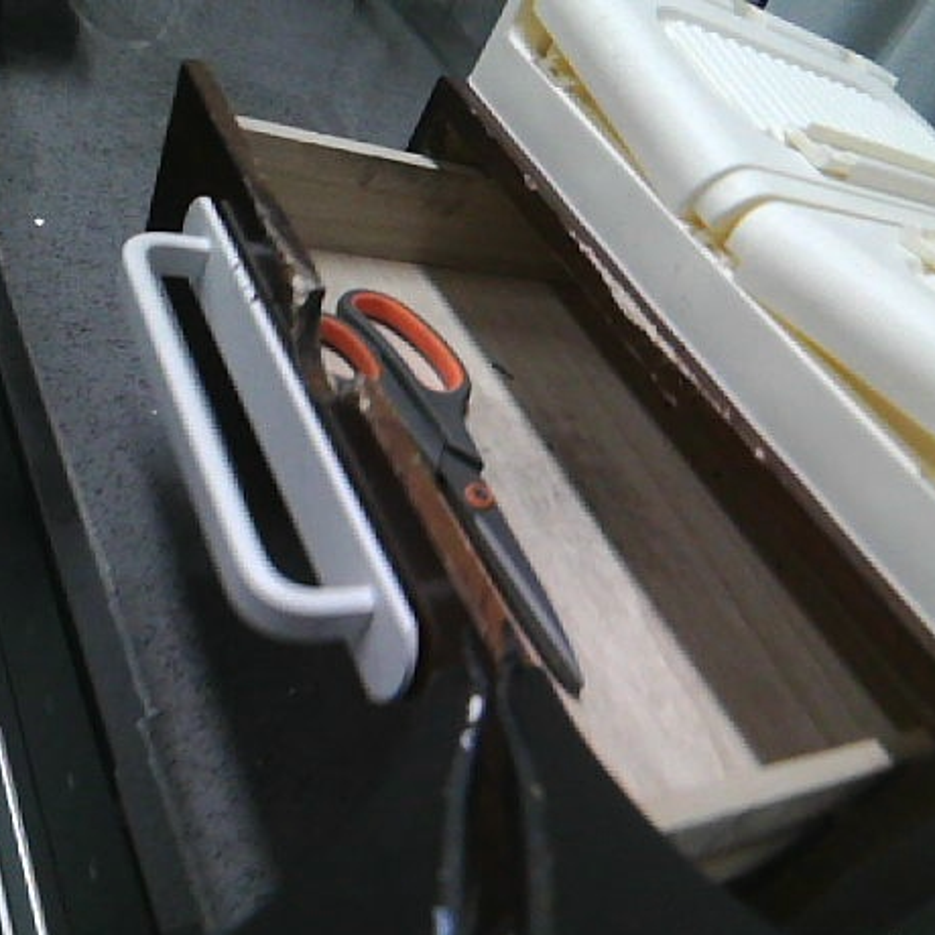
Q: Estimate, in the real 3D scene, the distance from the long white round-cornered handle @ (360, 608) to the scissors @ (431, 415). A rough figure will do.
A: The distance is about 5 inches.
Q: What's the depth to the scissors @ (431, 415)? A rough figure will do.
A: That's 14 inches.
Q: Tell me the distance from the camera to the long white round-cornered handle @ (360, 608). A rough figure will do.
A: The depth is 10 inches.
